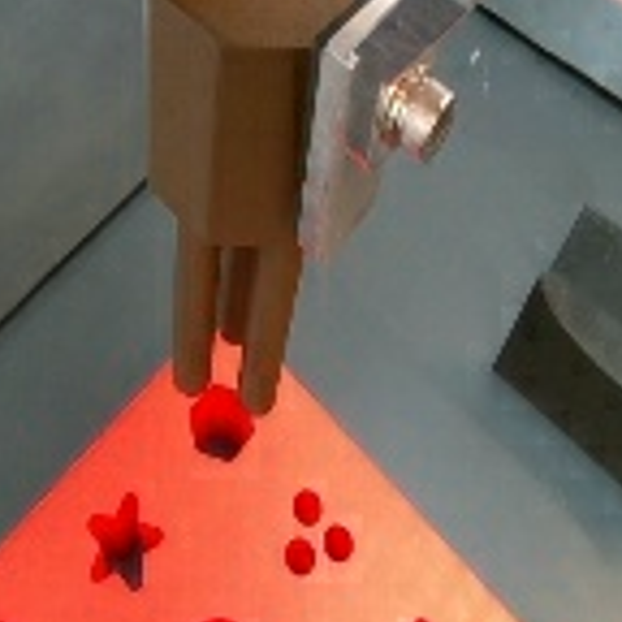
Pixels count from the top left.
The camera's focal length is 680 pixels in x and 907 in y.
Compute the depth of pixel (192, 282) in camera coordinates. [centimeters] 16.8 centimetres
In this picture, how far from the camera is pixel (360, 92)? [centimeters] 10.8 centimetres
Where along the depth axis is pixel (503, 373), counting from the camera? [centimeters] 45.4 centimetres
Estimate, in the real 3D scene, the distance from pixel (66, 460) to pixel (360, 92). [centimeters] 33.6 centimetres
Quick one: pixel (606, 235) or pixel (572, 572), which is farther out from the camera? Pixel (606, 235)
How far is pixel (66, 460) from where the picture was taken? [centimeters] 39.2 centimetres
